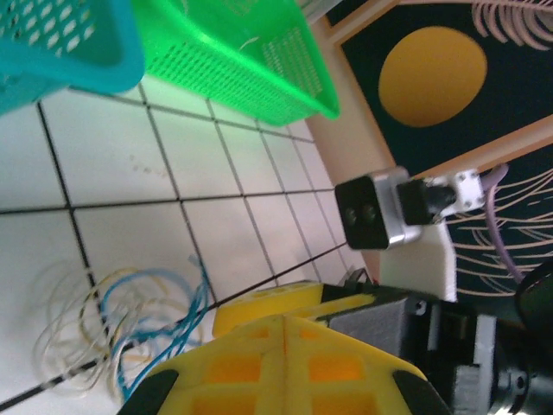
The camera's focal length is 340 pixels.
Query: Please identify which of the point at 199,53 and the point at 289,22 is nearest the camera.
Result: The point at 199,53
Query: Judging by depth only, is the point at 234,356 nearer to the viewer than the point at 323,68?
Result: Yes
Query: Range to the point at 96,193?
Result: Around 248 mm
Query: How far does the camera sit from the point at 149,351?
Result: Around 234 mm
Query: What is the depth value of the point at 202,95?
Result: Around 402 mm
